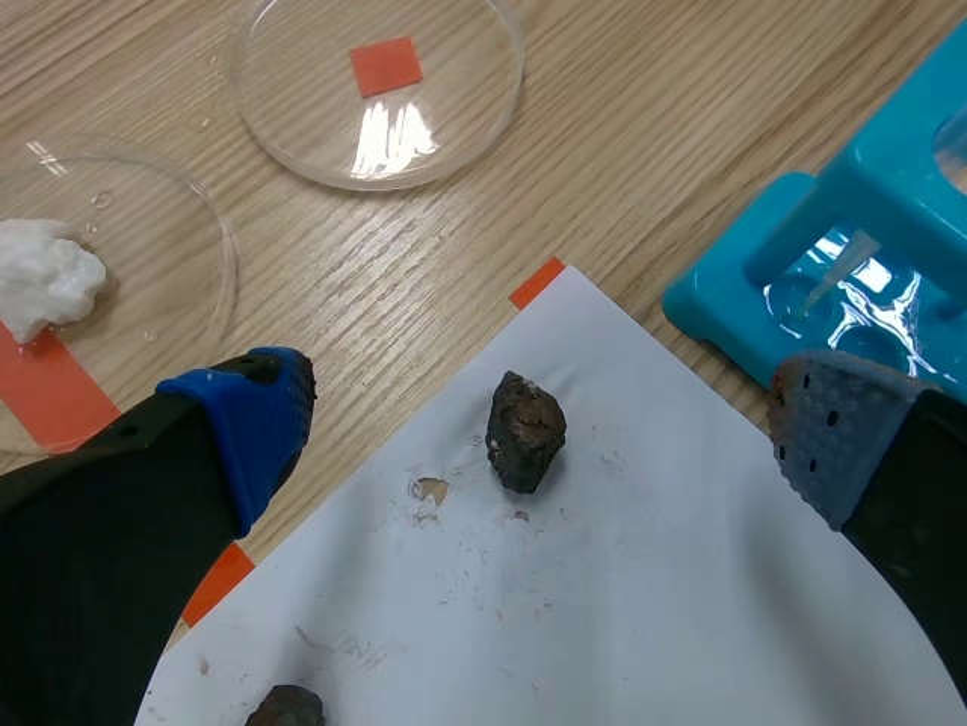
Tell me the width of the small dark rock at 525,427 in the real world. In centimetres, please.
1.8cm

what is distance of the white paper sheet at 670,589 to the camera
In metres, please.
0.147m

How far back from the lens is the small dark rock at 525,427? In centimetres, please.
13.7cm

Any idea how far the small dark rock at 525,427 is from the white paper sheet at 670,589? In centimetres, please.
5.6cm

